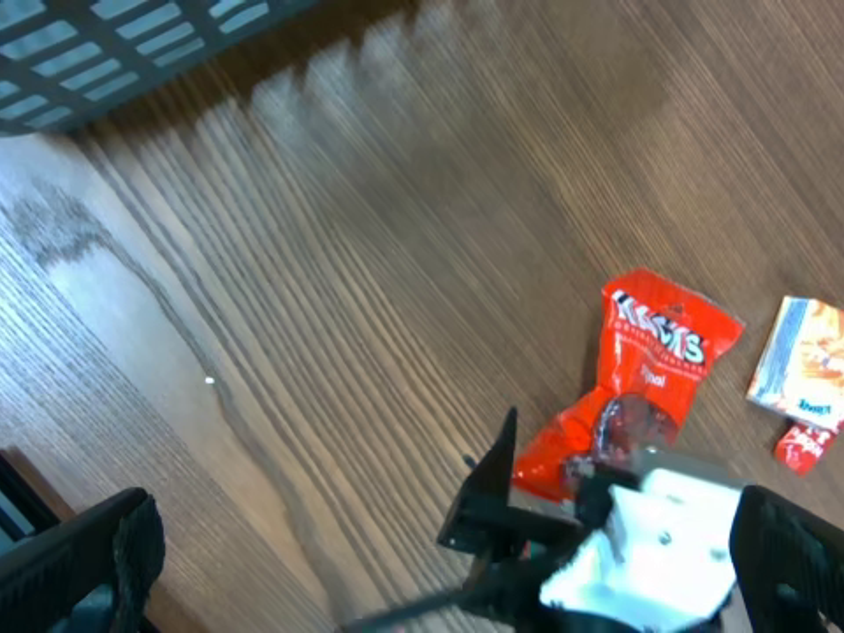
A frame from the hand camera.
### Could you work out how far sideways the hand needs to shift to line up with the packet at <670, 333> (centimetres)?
13.2 centimetres right

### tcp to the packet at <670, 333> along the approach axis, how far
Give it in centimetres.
22.8 centimetres

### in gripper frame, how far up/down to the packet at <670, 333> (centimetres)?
8.4 centimetres down

